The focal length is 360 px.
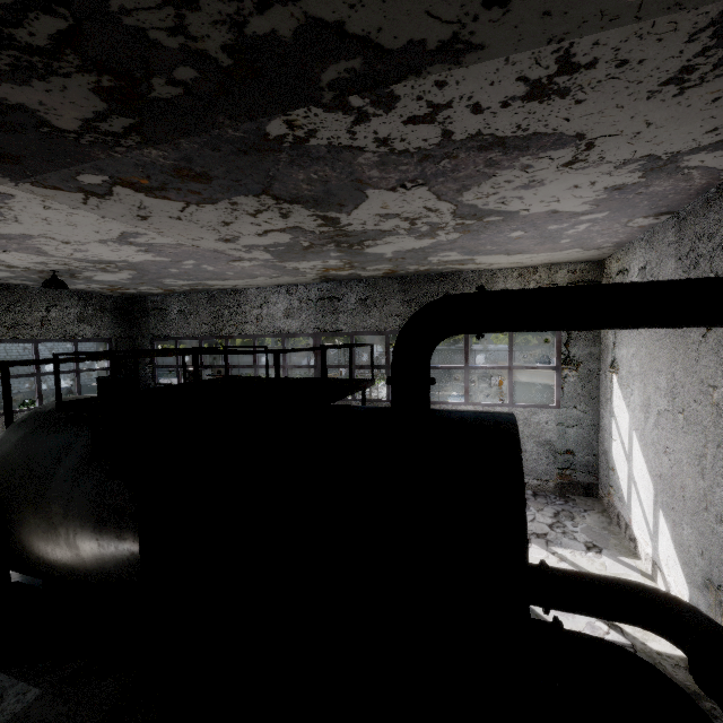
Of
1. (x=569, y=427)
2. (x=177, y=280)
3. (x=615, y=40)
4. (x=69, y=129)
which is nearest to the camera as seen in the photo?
(x=615, y=40)

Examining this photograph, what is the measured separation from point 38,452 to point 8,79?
567 cm

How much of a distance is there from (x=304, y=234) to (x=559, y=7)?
17.6 feet

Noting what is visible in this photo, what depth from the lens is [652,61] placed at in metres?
2.78

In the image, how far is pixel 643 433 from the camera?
24.9ft

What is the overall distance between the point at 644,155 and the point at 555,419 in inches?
324

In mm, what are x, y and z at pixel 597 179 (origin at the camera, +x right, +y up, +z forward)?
(3169, 2454, 4863)

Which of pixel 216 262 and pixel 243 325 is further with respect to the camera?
pixel 243 325

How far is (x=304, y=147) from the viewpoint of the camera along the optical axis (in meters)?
3.90

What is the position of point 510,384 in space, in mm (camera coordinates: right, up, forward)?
(4629, -722, 11266)

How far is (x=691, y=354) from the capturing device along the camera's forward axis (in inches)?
228

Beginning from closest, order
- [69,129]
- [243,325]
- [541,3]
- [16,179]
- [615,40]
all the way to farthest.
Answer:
1. [541,3]
2. [615,40]
3. [69,129]
4. [16,179]
5. [243,325]

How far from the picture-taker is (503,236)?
24.9 ft

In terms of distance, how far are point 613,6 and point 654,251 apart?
20.7 ft

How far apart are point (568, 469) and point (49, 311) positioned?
60.2 ft

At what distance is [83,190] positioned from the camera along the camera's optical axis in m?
4.86

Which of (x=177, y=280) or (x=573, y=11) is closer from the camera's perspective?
(x=573, y=11)

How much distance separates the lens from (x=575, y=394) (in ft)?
35.0

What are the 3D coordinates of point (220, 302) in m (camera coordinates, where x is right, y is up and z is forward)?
(-5.65, 2.38, 14.52)

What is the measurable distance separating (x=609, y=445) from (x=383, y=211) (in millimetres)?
8679

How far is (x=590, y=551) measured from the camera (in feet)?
26.3

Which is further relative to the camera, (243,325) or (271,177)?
(243,325)

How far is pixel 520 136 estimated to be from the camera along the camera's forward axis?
3.78 m
